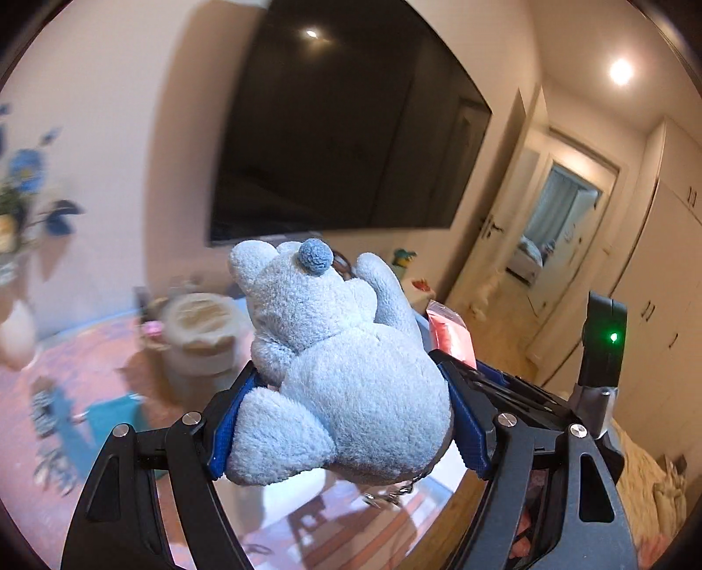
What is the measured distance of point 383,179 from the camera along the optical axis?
56.6 centimetres

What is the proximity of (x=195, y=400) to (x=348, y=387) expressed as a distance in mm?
184

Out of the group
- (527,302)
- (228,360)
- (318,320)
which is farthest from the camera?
(527,302)

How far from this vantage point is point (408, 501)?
267 millimetres

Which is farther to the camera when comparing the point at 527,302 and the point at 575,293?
the point at 527,302

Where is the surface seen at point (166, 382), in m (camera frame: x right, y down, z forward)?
(-0.215, 0.108, 0.256)

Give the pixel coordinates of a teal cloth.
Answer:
(114, 417)

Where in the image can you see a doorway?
(557, 228)

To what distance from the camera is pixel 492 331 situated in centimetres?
251.5

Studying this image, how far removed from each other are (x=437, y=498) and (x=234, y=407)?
0.354 metres

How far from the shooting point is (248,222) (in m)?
0.387

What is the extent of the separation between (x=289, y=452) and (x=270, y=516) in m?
0.255

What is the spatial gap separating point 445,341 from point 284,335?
0.149 meters

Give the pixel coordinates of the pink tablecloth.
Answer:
(70, 355)

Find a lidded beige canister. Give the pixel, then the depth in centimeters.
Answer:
(202, 338), 16.5 centimeters

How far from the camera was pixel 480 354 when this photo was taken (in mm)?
2097

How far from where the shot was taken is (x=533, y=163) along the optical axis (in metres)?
1.584

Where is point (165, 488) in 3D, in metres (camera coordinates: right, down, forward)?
(-0.203, 0.219, 0.188)

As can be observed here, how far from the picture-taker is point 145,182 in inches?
11.95

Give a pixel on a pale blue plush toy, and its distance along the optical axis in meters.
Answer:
(338, 377), 0.080 meters

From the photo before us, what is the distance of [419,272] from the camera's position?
1379 millimetres

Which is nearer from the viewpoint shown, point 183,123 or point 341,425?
point 341,425
